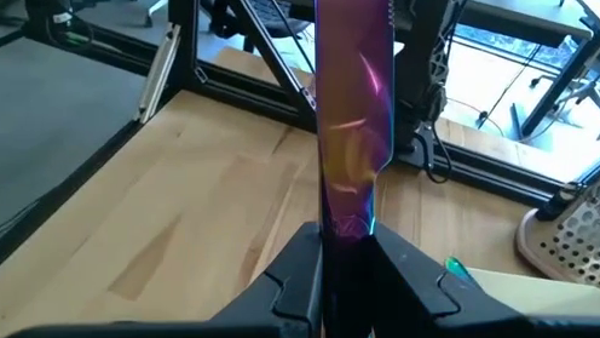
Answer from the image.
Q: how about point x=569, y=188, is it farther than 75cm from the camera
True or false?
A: false
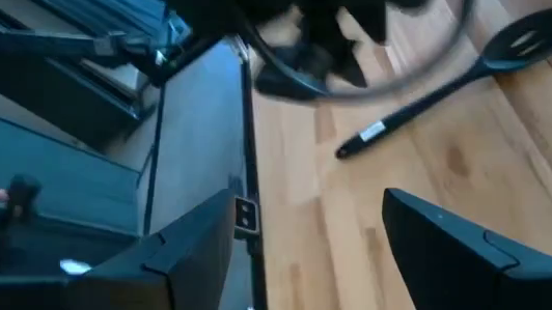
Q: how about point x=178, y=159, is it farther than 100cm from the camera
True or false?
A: true
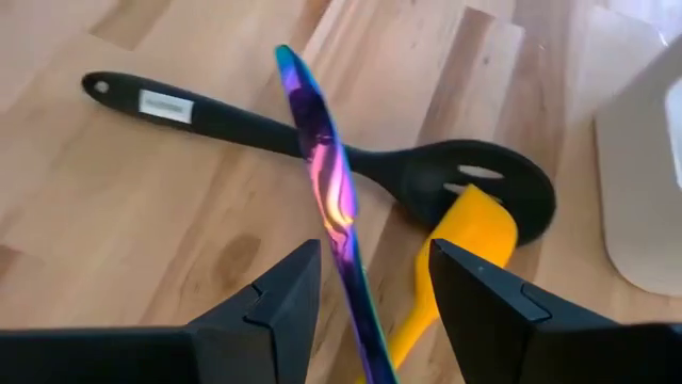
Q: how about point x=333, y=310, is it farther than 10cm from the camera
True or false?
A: true
